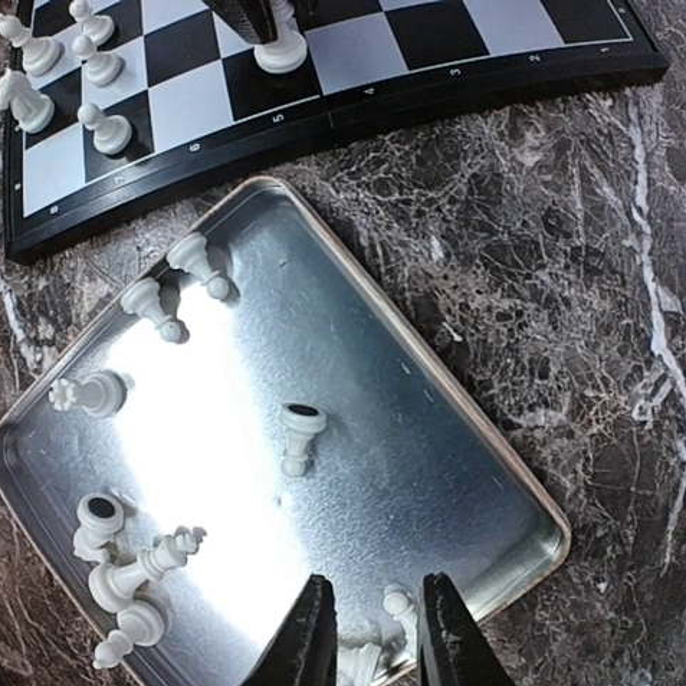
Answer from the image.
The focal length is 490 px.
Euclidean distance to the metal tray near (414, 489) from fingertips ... 6.8 centimeters
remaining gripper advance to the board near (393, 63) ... 12.3 centimeters
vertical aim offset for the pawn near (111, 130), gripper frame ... 9.3 centimeters up
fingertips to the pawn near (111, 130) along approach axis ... 10.9 centimeters
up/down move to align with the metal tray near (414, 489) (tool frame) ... 2.5 centimeters down
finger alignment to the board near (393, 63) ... 0.6 centimeters right, then 11.1 centimeters up
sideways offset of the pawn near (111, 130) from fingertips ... 9.8 centimeters left
